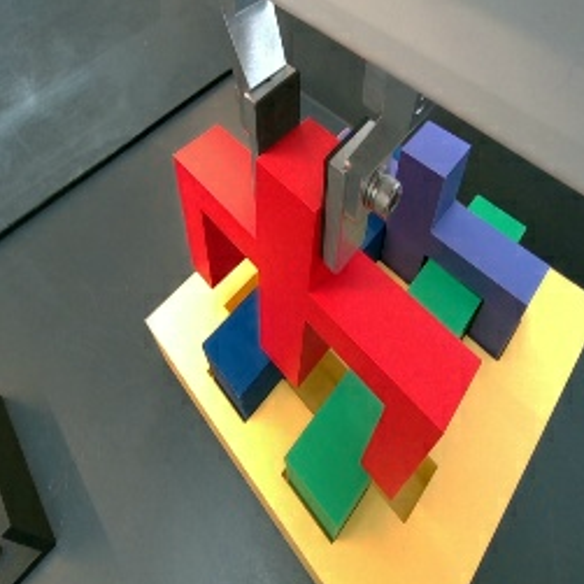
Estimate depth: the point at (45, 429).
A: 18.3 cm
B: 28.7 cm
B
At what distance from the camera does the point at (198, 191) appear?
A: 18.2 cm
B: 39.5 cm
A
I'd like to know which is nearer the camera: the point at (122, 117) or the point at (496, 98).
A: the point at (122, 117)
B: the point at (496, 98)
B
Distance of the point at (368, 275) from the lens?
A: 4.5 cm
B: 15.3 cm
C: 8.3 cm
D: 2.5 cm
B
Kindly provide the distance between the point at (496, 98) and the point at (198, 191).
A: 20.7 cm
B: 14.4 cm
B
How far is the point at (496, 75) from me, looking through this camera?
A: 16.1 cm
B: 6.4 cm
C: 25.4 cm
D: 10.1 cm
B
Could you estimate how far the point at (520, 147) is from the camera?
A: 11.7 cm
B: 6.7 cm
B
